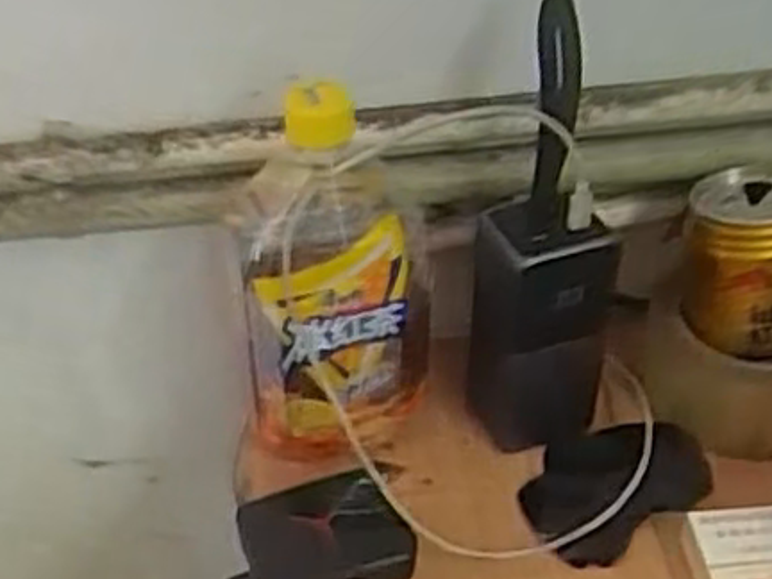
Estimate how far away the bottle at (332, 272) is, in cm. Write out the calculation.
Endpoints: (311, 82), (340, 453)
Actual size ≈ 18.4 cm
Size in the image = √((340 − 311)² + (453 − 82)²) = 372 px
Focal length ≈ 1130 px
Depth = focal length × actual size ÷ size in the image = 1130 × 18.4 ÷ 372 = 55.9 cm
